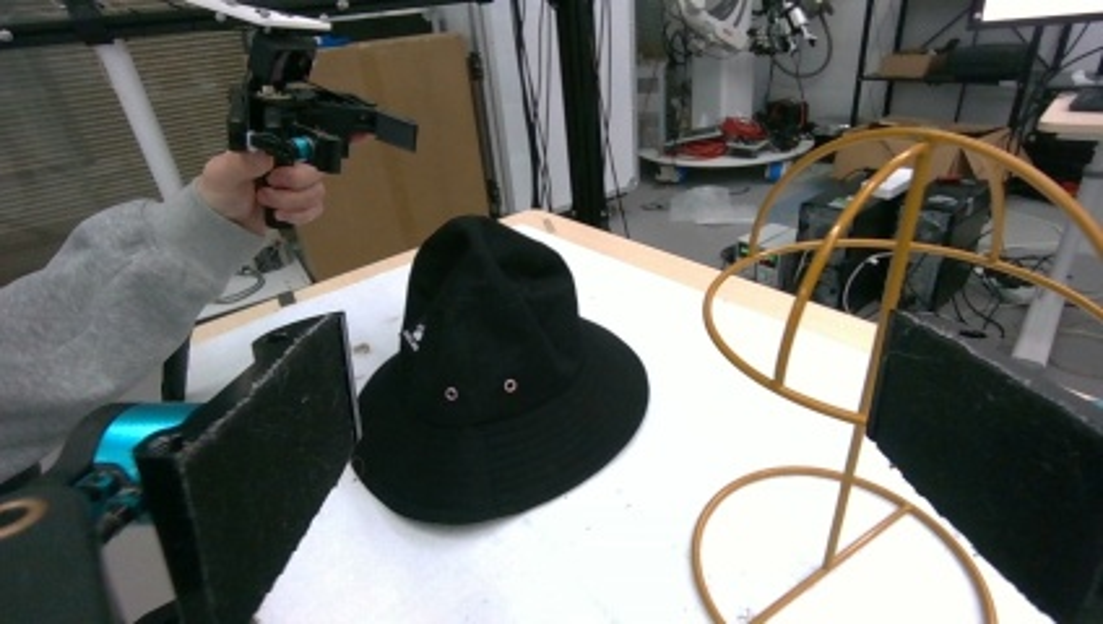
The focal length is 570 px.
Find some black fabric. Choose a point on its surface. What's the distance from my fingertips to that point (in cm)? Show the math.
Where the fingertips would meet: pixel (595, 344), depth ≈ 11.2 cm
Black fabric: pixel (503, 406), depth ≈ 41.4 cm
Forward = object depth − fingertip depth = 41.4 − 11.2 = 30.2 cm
Right of the fingertips ≈ -4.4 cm
Down from the fingertips ≈ 6.3 cm
Straight-line distance = √(forward² + right² + down²) = √(30.2² + (-4.4)² + 6.3²) = 31.2 cm
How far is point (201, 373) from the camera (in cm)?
60.8
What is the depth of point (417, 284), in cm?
47.4
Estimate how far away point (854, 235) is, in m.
1.546
